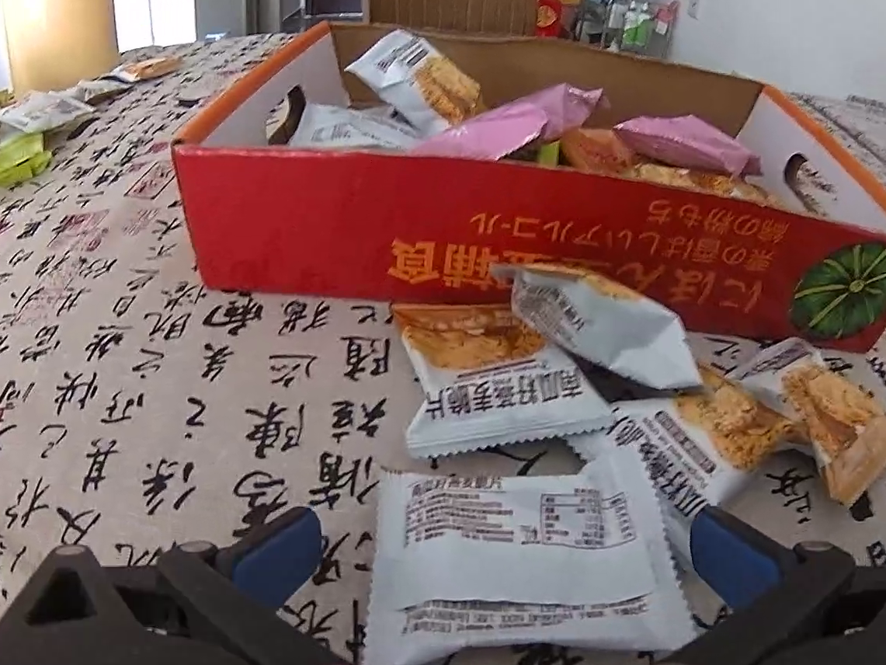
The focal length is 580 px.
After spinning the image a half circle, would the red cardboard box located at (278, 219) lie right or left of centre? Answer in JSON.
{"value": "right"}
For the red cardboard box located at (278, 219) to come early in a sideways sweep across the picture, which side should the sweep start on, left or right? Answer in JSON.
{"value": "left"}
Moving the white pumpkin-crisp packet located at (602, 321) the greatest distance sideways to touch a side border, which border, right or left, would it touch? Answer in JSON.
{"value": "left"}
